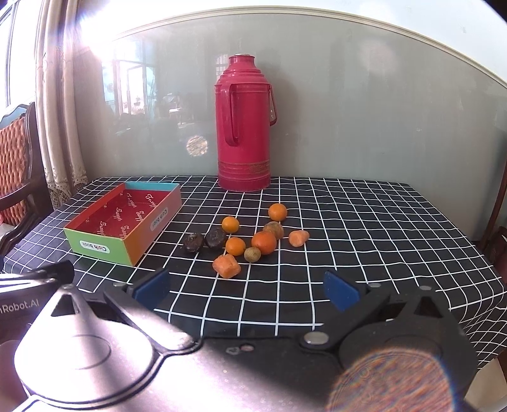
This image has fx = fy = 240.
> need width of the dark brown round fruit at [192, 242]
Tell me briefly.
Roughly 3.7 centimetres.
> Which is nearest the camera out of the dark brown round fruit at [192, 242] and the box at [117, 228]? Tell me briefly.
That would be the dark brown round fruit.
